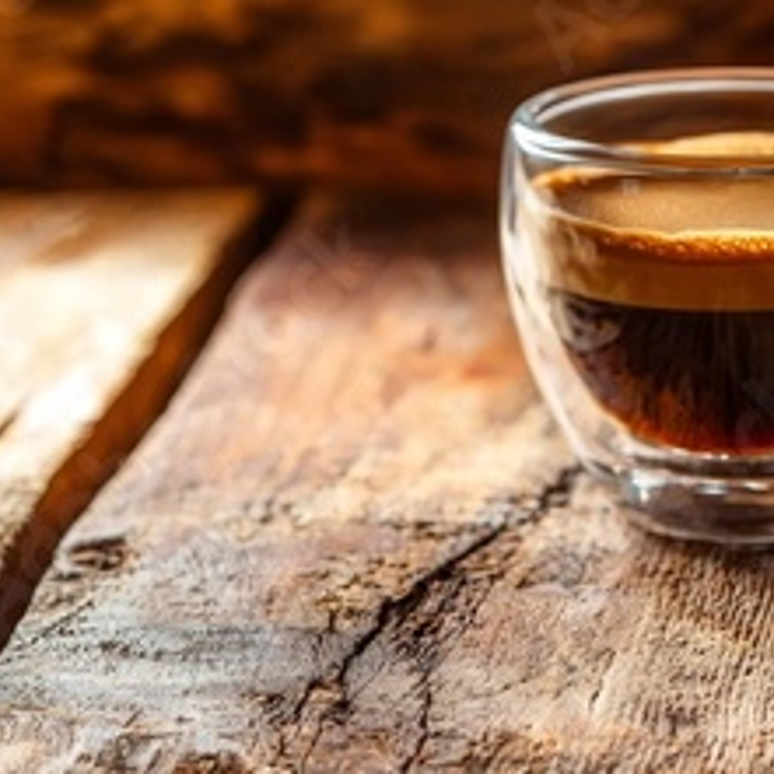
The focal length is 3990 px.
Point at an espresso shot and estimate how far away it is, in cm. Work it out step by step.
Pixel: (719, 285)
Edges: (709, 68), (730, 544)
Apparent size = √((730 − 709)² + (544 − 68)²) = 476 px
True size ≈ 6.9 cm
Distance from the camera = focal length × true size ÷ apparent size = 3990 × 6.9 ÷ 476 = 57.8 cm
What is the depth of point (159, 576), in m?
0.57
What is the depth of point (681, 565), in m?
0.57
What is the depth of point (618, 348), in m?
0.58
